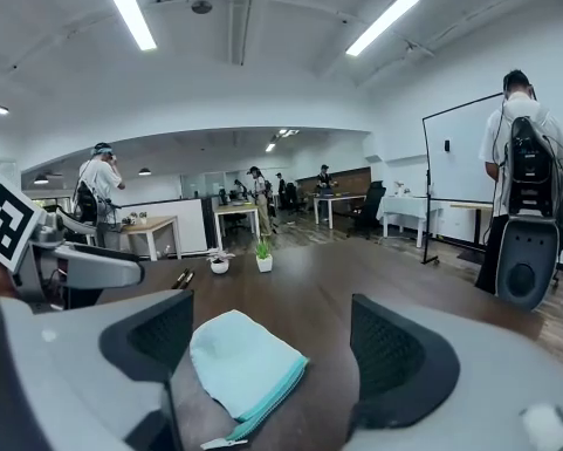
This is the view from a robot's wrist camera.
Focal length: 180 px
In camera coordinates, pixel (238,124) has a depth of 2.52 metres.
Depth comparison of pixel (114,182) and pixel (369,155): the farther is pixel (369,155).
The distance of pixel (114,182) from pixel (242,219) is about 3.29 metres.
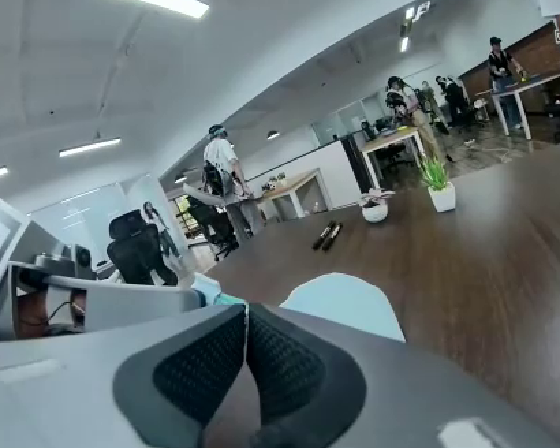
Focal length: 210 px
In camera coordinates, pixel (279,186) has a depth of 2.40 metres.
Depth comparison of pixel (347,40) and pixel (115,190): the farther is pixel (115,190).
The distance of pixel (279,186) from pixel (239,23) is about 2.60 metres.
